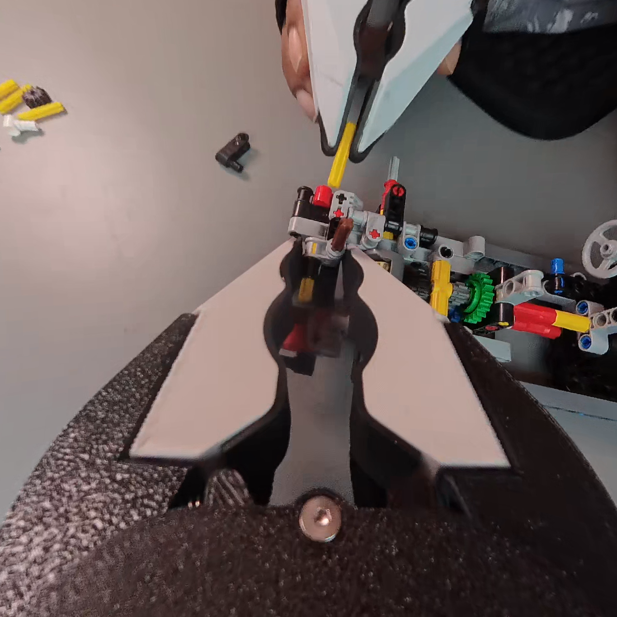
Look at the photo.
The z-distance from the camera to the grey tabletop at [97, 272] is 7 inches.
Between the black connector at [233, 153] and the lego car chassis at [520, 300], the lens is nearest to the lego car chassis.
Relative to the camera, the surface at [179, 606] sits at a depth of 2 inches.
